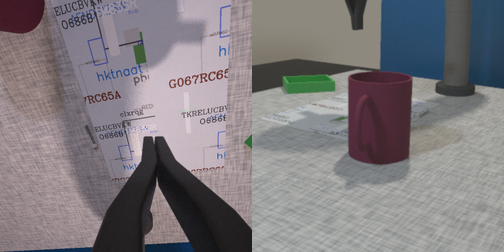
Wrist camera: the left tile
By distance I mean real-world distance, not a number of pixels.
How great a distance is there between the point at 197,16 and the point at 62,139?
0.271m

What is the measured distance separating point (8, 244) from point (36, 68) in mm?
508

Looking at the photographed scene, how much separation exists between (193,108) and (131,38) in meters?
0.132

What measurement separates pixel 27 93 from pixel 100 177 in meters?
0.194

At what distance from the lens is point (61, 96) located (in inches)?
9.79

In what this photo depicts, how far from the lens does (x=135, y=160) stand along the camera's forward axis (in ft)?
0.936

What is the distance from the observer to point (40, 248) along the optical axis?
1.464 ft

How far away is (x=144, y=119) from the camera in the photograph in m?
0.249

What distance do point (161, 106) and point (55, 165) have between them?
0.229 meters

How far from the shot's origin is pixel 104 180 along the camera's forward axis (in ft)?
1.033

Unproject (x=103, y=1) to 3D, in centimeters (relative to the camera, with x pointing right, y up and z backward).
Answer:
(-2.6, 15.0, -19.0)

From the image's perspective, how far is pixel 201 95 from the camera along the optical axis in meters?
0.224

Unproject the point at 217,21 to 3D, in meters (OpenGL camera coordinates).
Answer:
(0.111, 0.127, -0.185)

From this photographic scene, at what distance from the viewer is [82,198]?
1.127 ft

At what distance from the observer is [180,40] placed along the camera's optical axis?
198 millimetres

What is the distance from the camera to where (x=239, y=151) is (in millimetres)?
255

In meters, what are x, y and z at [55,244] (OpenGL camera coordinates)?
(-0.189, -0.321, -0.432)
